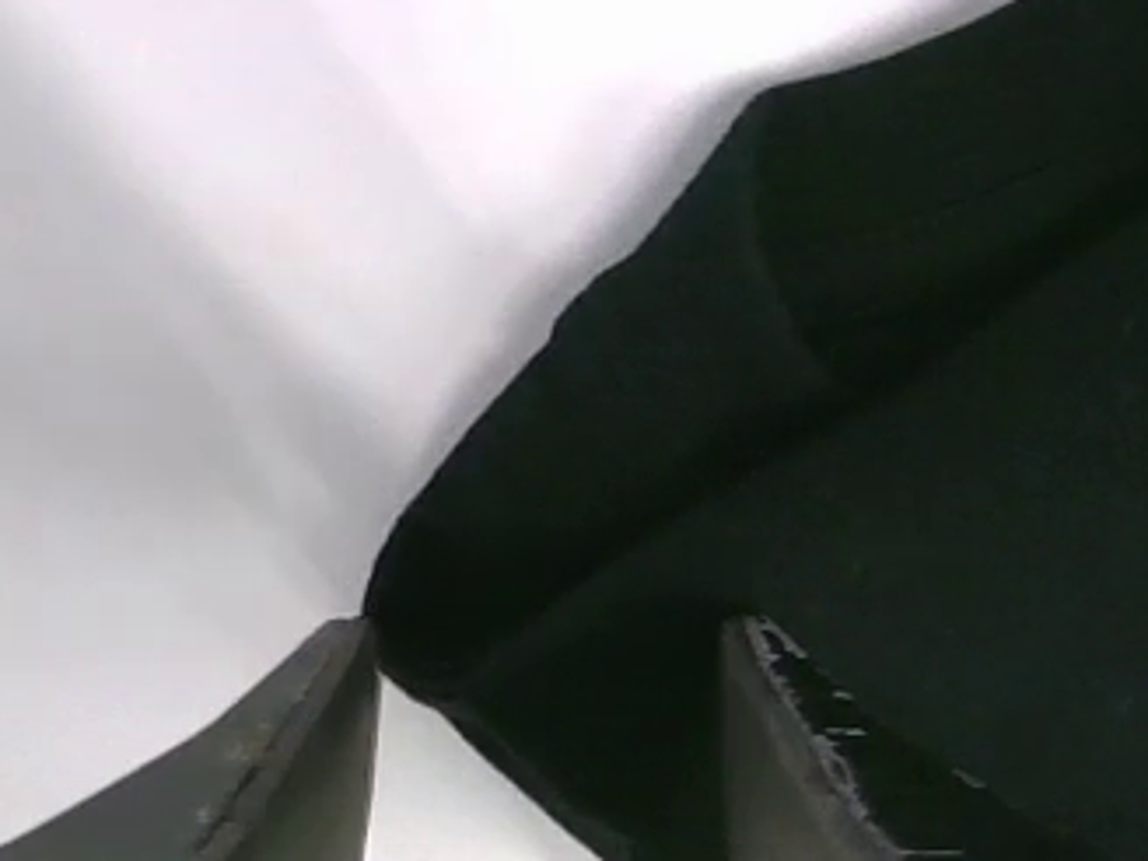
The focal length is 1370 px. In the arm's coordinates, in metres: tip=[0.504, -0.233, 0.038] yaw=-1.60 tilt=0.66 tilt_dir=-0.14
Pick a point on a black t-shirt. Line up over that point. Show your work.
Black t-shirt: pixel (1072, 414)
Spot straight below the gripper: (534, 643)
Error right in the picture ≈ 0.059 m
Error up in the picture ≈ 0.025 m
Picture right, in the arm's axes = (cos(yaw), sin(yaw)) = (cos(-1.60), sin(-1.60)) = (-0.029, -1.000)
Picture up, in the arm's axes = (-sin(yaw), cos(yaw)) = (1.000, -0.029)
Move = error right × picture right + error up × picture up = 0.059 × (-0.029, -1.000) + 0.025 × (1.000, -0.029) = (0.023, -0.060) m
Goal = tip + move = (0.504, -0.233) + (0.023, -0.060) = (0.527, -0.293) m
Length of the move = √(0.023² + (-0.060)²) = 0.064 m
Already lined up (within 0.02 m)? 0.064 ≥ 0.02, so no
